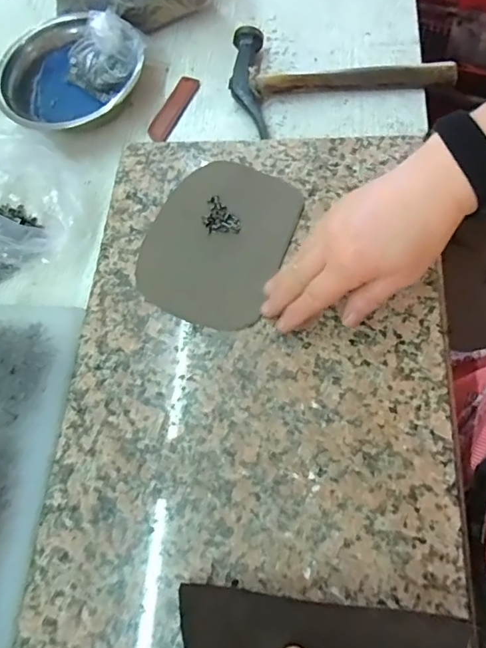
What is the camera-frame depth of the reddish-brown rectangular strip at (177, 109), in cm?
52.0
